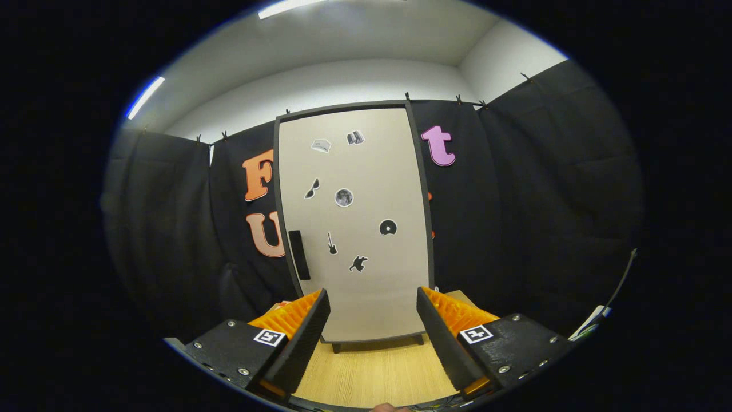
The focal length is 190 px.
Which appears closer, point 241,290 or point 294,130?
point 294,130

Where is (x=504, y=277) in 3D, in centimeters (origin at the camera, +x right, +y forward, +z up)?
(80.6, 85.8, -44.5)

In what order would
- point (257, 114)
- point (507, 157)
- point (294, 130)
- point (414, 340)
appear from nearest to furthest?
point (294, 130) < point (414, 340) < point (507, 157) < point (257, 114)

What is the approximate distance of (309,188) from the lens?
0.352 m

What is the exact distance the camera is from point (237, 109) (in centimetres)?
104.2

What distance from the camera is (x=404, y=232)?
14.36 inches

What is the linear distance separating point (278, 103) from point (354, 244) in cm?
142.3

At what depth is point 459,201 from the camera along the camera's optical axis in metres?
0.905

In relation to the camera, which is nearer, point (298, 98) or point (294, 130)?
point (294, 130)

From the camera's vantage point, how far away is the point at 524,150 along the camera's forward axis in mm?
672

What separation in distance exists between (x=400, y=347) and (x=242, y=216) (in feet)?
3.516

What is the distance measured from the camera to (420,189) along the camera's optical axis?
0.357 m

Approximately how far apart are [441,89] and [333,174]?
1.319 meters

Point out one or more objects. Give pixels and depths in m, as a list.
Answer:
- tall beige shoe cabinet (366, 269): 0.370 m
- black vertical handle (299, 255): 0.357 m

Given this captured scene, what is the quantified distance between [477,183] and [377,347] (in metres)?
1.011

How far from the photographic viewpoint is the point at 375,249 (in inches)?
14.43

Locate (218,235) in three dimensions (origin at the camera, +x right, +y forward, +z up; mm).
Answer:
(-937, 855, -154)

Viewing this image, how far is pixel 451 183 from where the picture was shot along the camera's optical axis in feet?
2.965
